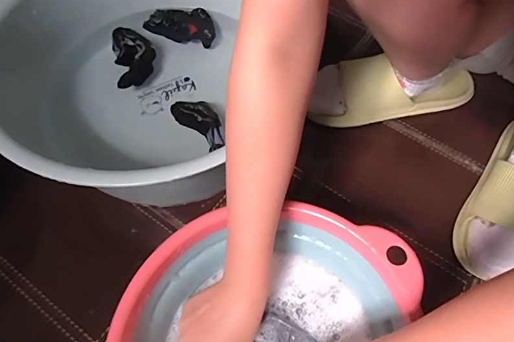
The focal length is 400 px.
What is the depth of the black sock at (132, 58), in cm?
58.0
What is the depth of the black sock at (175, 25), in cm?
61.2
